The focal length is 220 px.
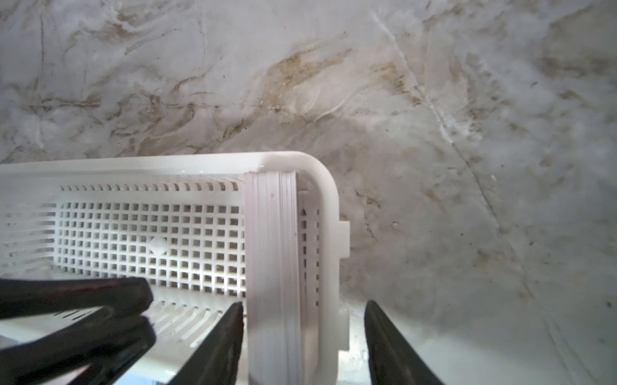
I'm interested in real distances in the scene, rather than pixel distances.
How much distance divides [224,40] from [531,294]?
23.1 cm

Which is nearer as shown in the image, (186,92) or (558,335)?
(558,335)

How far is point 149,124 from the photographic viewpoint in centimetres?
17.2

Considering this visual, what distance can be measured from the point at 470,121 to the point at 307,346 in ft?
0.428

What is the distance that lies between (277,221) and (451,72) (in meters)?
0.122

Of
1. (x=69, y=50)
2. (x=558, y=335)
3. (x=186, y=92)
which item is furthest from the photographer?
(x=69, y=50)

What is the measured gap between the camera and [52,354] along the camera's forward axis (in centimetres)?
6.3

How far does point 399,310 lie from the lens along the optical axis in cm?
12.0

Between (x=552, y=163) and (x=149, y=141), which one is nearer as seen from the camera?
(x=552, y=163)

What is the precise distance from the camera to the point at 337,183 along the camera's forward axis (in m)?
0.132

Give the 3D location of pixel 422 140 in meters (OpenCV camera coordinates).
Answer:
(0.066, -0.026, 0.121)

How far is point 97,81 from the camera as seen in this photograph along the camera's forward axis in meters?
0.188

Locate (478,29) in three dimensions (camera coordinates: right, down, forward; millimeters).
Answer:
(94, -81, 116)

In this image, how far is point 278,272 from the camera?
0.261 feet

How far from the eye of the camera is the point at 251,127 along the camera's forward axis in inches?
5.84

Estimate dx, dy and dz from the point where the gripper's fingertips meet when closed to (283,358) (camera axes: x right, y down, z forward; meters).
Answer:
(-0.006, 0.006, -0.017)

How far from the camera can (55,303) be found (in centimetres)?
7.6

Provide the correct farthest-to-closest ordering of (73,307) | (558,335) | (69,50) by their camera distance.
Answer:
(69,50) > (558,335) > (73,307)

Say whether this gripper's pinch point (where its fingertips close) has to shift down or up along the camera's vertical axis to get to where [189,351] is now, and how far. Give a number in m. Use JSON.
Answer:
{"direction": "down", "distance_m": 0.031}

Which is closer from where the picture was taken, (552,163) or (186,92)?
(552,163)

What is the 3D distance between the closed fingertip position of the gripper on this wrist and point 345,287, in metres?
0.043

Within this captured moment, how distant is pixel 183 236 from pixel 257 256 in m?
0.099

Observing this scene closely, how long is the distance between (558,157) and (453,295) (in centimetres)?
8.1

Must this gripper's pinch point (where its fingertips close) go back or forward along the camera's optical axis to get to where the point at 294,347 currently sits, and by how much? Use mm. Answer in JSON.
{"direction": "back", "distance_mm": 17}

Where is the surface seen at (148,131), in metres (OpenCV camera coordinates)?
(-0.122, -0.044, 0.171)

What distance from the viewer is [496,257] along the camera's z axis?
4.32 inches

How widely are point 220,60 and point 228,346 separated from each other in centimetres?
16.5
